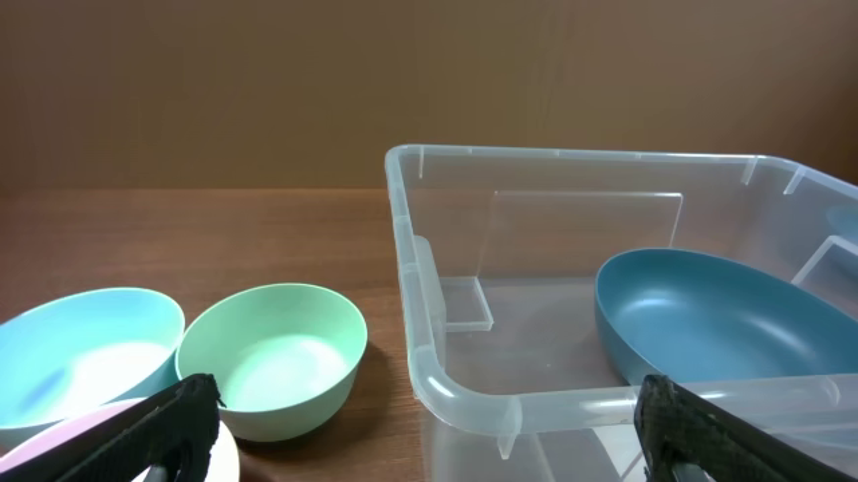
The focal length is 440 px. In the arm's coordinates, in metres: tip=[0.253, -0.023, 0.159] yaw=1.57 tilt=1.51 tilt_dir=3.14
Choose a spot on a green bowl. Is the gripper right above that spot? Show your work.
Green bowl: pixel (275, 340)
Spot straight below the gripper: below the picture
Offset right in the picture: about -0.110 m
Offset up in the picture: about 0.191 m
Picture right, in the arm's axes = (cos(yaw), sin(yaw)) = (cos(1.57), sin(1.57)) = (0.001, 1.000)
Picture up, in the arm's axes = (-sin(yaw), cos(yaw)) = (-1.000, 0.001)
Move = offset right * picture right + offset up * picture up = -0.110 * (0.001, 1.000) + 0.191 * (-1.000, 0.001) = (-0.191, -0.110) m
New position = tip + move = (0.253, -0.023) + (-0.191, -0.110) = (0.062, -0.133) m
Length of the move = sqrt((-0.191)^2 + (-0.110)^2) = 0.220 m
Lined up (within 0.02 m)? 0.220 >= 0.02, so no
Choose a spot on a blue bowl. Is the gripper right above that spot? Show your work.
Blue bowl: pixel (87, 347)
Spot straight below the gripper: below the picture
Offset right in the picture: about -0.240 m
Offset up in the picture: about 0.168 m
Picture right, in the arm's axes = (cos(yaw), sin(yaw)) = (cos(1.57), sin(1.57)) = (0.001, 1.000)
Picture up, in the arm's axes = (-sin(yaw), cos(yaw)) = (-1.000, 0.001)
Move = offset right * picture right + offset up * picture up = -0.240 * (0.001, 1.000) + 0.168 * (-1.000, 0.001) = (-0.168, -0.240) m
New position = tip + move = (0.253, -0.023) + (-0.168, -0.240) = (0.085, -0.263) m
Length of the move = sqrt((-0.168)^2 + (-0.240)^2) = 0.293 m
Lined up (within 0.02 m)? 0.293 >= 0.02, so no
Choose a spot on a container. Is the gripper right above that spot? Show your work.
Container: pixel (516, 216)
Spot straight below the gripper: below the picture
Offset right in the picture: about 0.085 m
Offset up in the picture: about 0.296 m
Picture right, in the arm's axes = (cos(yaw), sin(yaw)) = (cos(1.57), sin(1.57)) = (0.001, 1.000)
Picture up, in the arm's axes = (-sin(yaw), cos(yaw)) = (-1.000, 0.001)
Move = offset right * picture right + offset up * picture up = 0.085 * (0.001, 1.000) + 0.296 * (-1.000, 0.001) = (-0.296, 0.085) m
New position = tip + move = (0.253, -0.023) + (-0.296, 0.085) = (-0.043, 0.062) m
Length of the move = sqrt((-0.296)^2 + 0.085^2) = 0.308 m
Lined up (within 0.02 m)? 0.308 >= 0.02, so no
